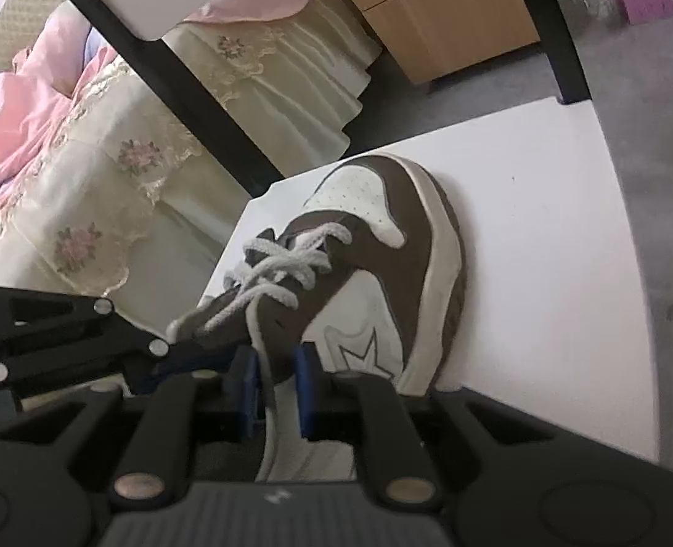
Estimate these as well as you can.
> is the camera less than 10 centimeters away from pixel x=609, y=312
no
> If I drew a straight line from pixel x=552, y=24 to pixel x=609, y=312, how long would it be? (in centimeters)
About 18.1 centimeters.
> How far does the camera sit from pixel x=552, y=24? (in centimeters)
Looks like 24.1 centimeters.
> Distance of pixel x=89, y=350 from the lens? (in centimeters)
Looks like 14.9 centimeters.
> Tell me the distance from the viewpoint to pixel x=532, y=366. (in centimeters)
I'd say 20.7 centimeters.
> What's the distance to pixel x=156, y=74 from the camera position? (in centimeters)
Depth: 36.5 centimeters.
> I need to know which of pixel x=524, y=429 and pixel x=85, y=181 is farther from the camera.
The farther one is pixel x=85, y=181.
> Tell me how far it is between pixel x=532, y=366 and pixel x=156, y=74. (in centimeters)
Roughly 37.7 centimeters.
